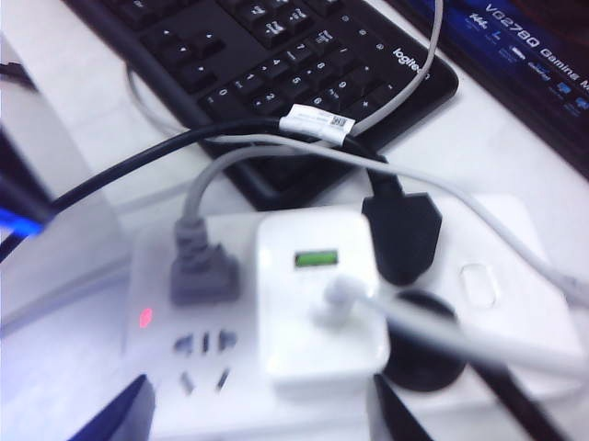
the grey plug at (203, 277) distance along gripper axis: 6.4cm.
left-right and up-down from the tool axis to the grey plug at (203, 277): 3.0cm to the left, then 2.3cm down.
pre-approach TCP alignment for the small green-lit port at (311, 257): 1.2cm to the right, then 1.4cm up.
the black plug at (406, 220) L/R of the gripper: Right.
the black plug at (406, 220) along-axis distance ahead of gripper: 8.7cm.
